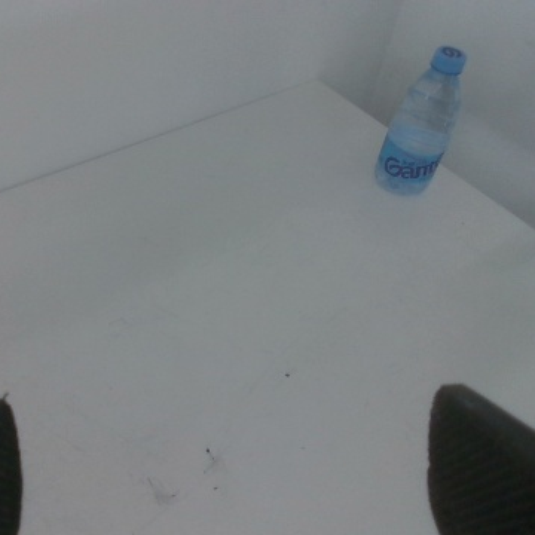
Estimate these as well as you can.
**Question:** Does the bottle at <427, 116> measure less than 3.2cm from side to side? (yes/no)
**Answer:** no

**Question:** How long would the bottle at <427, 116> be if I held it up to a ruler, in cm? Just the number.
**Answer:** 16.5

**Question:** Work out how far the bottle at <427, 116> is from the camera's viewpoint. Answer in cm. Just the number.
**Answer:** 68.9

